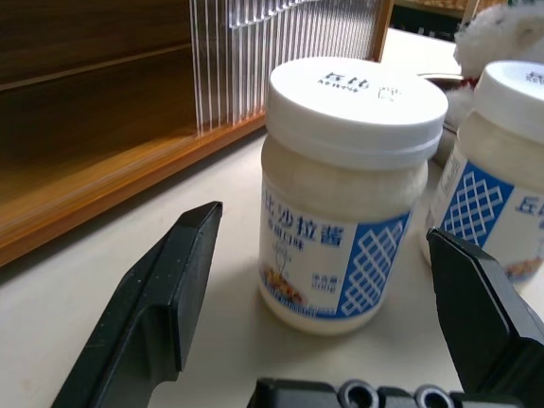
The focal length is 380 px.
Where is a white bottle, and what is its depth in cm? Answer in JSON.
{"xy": [354, 125], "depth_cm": 10.6}
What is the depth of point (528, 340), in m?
0.069
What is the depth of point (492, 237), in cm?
16.1
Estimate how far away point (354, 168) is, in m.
0.113
